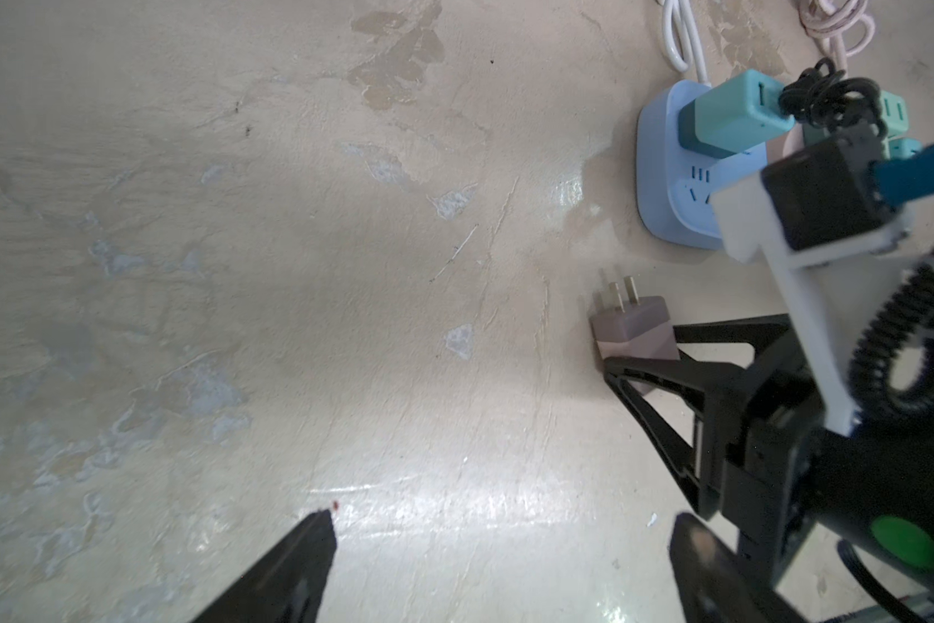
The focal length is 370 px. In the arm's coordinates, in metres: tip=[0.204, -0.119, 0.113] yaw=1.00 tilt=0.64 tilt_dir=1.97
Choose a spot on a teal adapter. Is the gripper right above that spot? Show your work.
Teal adapter: at (730, 120)
Going straight down, the gripper lands at: (417, 395)
Error right in the picture ≈ 0.157 m
Error up in the picture ≈ 0.138 m
Picture right, in the arm's axes = (cos(yaw), sin(yaw)) = (cos(1.00), sin(1.00)) = (0.540, 0.841)
Picture up, in the arm's axes = (-sin(yaw), cos(yaw)) = (-0.841, 0.540)
Move = error right * picture right + error up * picture up = 0.157 * (0.540, 0.841) + 0.138 * (-0.841, 0.540) = (-0.031, 0.207) m
Target = tip + move = (0.204, -0.119) + (-0.031, 0.207) = (0.173, 0.088) m
Length of the move = sqrt((-0.031)^2 + 0.207^2) = 0.209 m
Lined up (within 0.02 m)? 0.209 >= 0.02, so no
